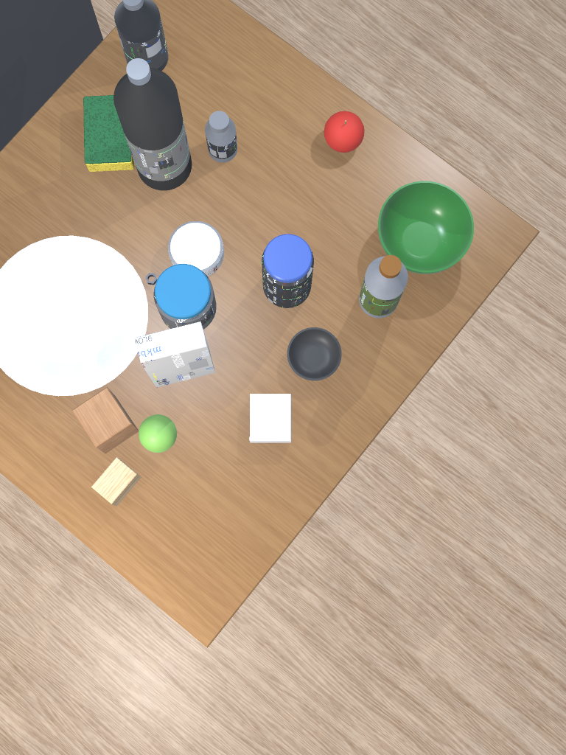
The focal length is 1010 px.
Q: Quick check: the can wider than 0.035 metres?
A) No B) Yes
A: B)
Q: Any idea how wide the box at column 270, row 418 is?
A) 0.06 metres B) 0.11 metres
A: A)
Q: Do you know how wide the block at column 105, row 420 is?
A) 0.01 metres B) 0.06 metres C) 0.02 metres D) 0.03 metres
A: B)
